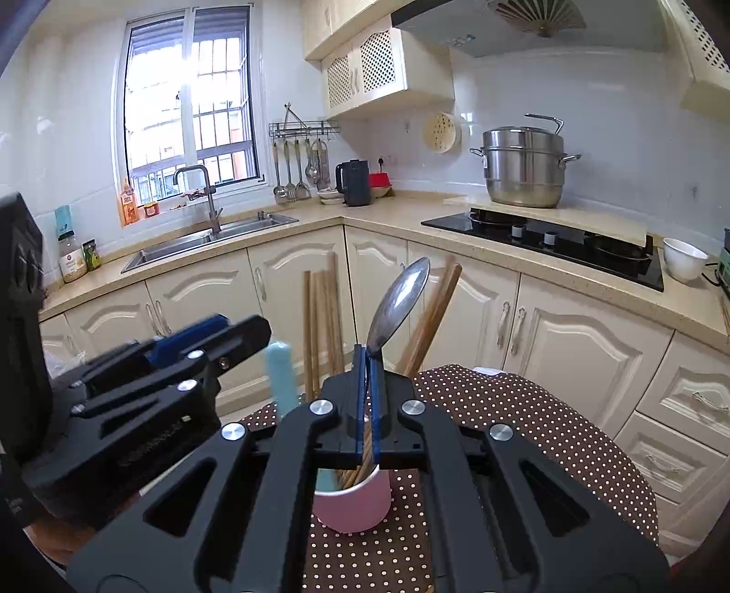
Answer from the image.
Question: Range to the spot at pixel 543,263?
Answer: roughly 21.1 inches

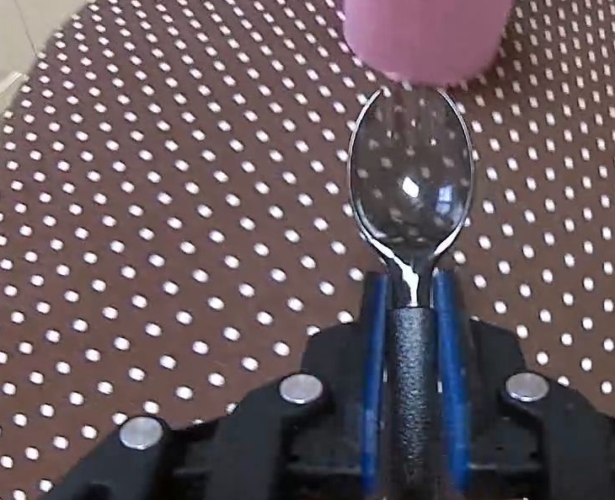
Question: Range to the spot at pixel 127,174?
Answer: roughly 8.0 inches

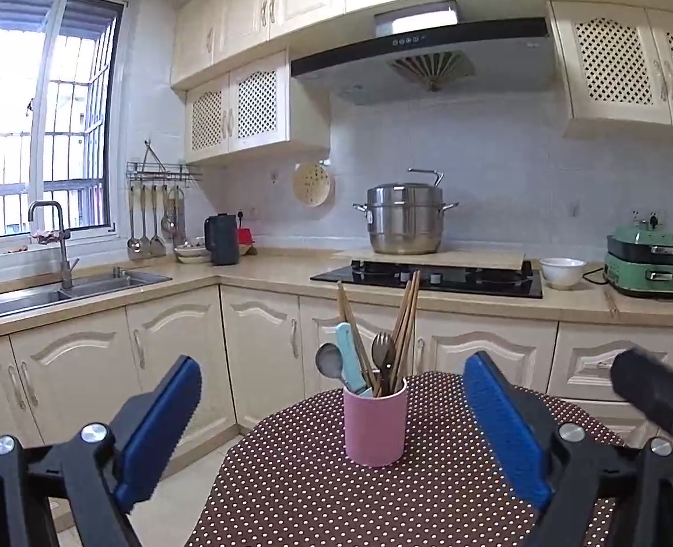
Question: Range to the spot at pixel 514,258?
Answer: roughly 42.5 inches

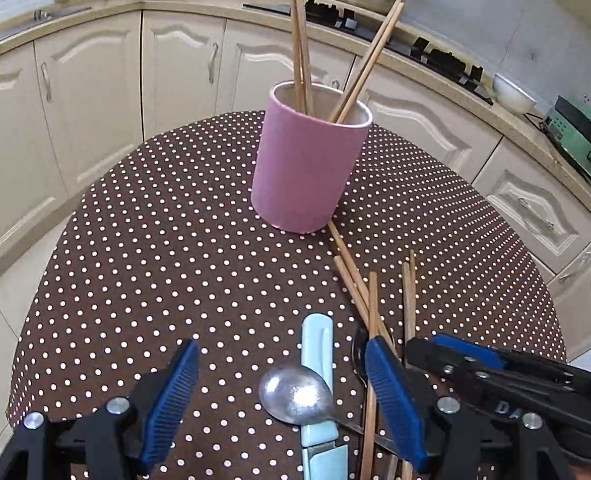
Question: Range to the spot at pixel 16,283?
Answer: roughly 31.1 inches

